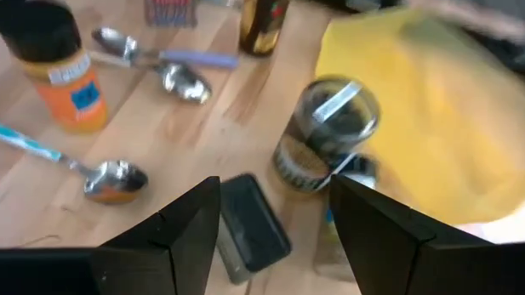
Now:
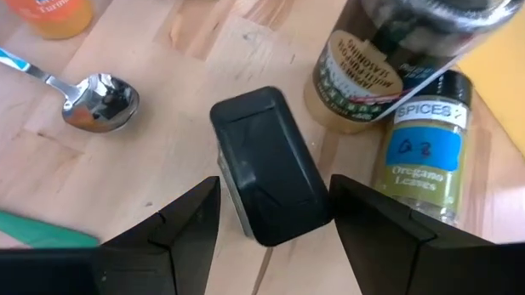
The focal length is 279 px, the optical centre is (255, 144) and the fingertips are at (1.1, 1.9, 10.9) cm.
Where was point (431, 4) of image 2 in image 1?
[332, 129]
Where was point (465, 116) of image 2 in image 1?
[373, 185]
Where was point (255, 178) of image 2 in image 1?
[245, 232]
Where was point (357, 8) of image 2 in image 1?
[295, 126]
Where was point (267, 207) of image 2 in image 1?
[253, 248]
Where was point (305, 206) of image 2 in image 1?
[275, 248]
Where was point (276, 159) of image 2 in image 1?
[256, 219]
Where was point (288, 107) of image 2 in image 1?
[258, 184]
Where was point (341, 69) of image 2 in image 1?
[290, 158]
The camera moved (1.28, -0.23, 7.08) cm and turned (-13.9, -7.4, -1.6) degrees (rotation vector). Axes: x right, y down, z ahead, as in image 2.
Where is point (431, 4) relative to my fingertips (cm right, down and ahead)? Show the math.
In image 1: (332, 129)
Lens distortion: small
With the camera's turn undone = (332, 129) rotated by (13.9, 7.4, 1.6) degrees = (378, 59)
Disparity in y = 59 - 4 = 55 px
Pixels from centre = 59 - 144 = -85 px
Depth = (focal length × move down - pixels from centre × move ahead) / disparity = (279 × (-0.23) - (-85) × 7.08) / 55 = (-64.17 - (-601.8)) / 55 = 537.63 / 55 = 9.8 cm
Right of the camera ≈ 6.3 cm
Down from the camera ≈ -5.0 cm
Offset = (right, down, depth) - fingertips = (6.3, -5.0, 9.8) - (1.1, 1.9, 10.9) = (5.2, -6.9, -1.1) cm
Between the fingers? no
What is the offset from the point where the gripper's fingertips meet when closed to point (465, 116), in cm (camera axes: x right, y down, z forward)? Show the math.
In image 1: (373, 185)
Lens distortion: small
With the camera's turn undone = (373, 185) rotated by (13.9, 7.4, 1.6) degrees = (417, 121)
Disparity in x = 417 - 465 = -48 px
Pixels from centre = 417 - 255 = 162 px
Depth = (focal length × move right - pixels from centre × move ahead) / disparity = (279 × 1.28 - 162 × 7.08) / (-48) = (357.12 - 1146.96) / (-48) = -789.84 / (-48) = 16.5 cm
Right of the camera ≈ 12.6 cm
Down from the camera ≈ -1.7 cm
Offset = (right, down, depth) - fingertips = (12.6, -1.7, 16.5) - (1.1, 1.9, 10.9) = (11.5, -3.6, 5.6) cm
Between the fingers? no
